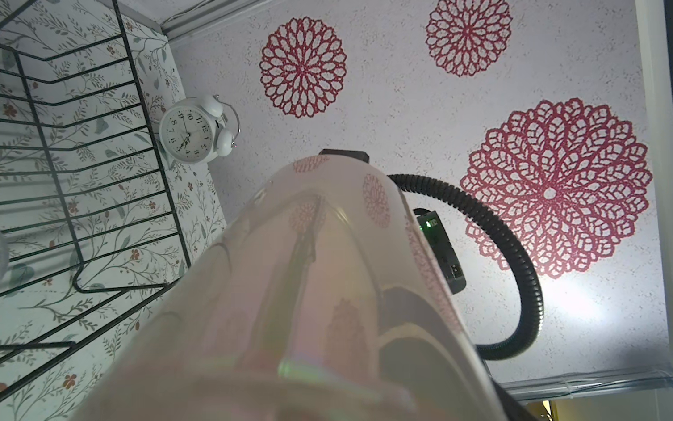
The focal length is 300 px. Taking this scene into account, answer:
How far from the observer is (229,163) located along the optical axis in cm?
75.9

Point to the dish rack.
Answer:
(87, 75)

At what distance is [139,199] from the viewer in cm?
44.2

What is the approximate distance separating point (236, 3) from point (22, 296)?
64.9 cm

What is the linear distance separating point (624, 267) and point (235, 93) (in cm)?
98.5

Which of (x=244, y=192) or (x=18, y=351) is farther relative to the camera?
(x=244, y=192)

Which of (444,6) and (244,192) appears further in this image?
(244,192)

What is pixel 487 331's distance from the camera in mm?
813

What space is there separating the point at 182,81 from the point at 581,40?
0.888 meters

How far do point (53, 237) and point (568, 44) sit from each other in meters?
0.935

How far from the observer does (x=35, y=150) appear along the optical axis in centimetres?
30.7

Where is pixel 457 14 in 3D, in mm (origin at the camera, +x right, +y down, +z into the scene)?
(254, -392, 657)

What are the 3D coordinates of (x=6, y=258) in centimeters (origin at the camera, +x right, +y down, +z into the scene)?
(-23.0, 3.1, 18.6)

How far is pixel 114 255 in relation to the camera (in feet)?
1.267

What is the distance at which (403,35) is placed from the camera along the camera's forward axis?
0.670 metres

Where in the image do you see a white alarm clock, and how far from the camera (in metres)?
[194,130], 0.523 metres

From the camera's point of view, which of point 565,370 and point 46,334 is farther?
point 565,370

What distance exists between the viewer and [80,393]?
1.011ft

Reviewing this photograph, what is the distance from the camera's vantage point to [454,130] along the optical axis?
2.330 feet
